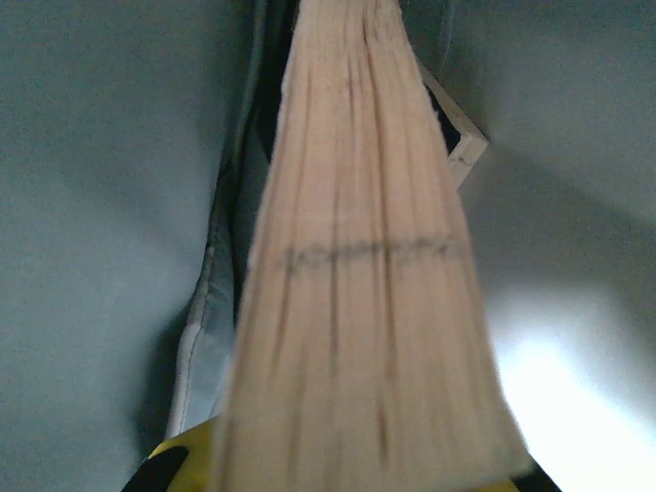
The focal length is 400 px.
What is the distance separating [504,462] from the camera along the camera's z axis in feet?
0.188

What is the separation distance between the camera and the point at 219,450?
6.1 centimetres

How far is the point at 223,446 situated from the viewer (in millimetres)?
62

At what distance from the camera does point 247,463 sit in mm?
59
